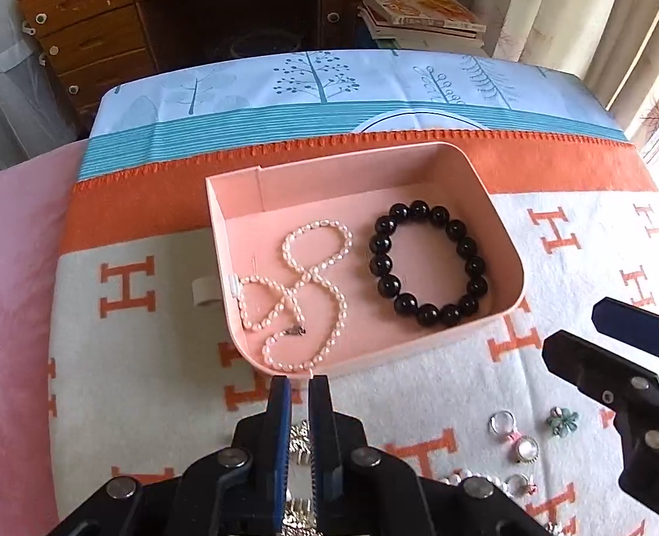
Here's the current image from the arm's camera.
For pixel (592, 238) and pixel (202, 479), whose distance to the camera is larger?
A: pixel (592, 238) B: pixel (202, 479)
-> A
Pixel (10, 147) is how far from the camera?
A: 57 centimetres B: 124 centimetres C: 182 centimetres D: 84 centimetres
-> D
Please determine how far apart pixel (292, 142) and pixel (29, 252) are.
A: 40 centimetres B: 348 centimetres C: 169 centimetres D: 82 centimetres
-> A
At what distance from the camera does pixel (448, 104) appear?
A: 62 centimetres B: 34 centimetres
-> B
